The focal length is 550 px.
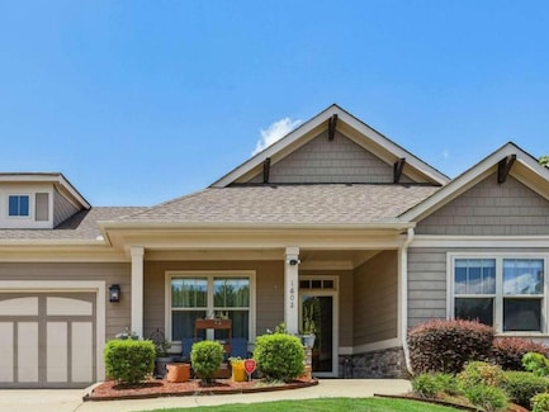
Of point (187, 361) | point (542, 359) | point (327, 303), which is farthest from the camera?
point (327, 303)

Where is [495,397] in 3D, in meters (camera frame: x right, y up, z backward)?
(2.94, -2.56, -7.54)

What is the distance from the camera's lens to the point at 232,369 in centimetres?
993

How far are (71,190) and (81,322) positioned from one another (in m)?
3.97

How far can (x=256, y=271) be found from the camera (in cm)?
1247

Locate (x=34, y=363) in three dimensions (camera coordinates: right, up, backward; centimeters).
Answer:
(-527, -345, -1168)

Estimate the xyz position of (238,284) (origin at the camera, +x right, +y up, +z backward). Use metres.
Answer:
(-0.81, -1.78, -12.43)

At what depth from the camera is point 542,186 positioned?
11.2 metres

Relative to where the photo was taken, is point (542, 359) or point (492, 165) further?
point (492, 165)

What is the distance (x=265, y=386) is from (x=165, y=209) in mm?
4262

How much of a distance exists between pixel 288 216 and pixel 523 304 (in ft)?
16.0

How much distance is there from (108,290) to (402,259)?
6.27 metres

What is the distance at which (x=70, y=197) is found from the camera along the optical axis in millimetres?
14530

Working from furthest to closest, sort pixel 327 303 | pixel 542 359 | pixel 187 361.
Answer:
pixel 327 303 > pixel 187 361 > pixel 542 359

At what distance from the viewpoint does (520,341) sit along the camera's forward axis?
1019cm

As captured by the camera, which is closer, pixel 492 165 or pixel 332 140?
pixel 492 165

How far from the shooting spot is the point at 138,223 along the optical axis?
34.3ft

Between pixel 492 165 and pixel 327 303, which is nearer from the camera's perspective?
pixel 492 165

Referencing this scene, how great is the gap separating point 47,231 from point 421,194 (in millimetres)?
8808

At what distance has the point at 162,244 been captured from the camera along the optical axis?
10.9m

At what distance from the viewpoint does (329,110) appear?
14010mm

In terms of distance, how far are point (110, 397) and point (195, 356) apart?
1582 millimetres

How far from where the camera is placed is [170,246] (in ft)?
35.8
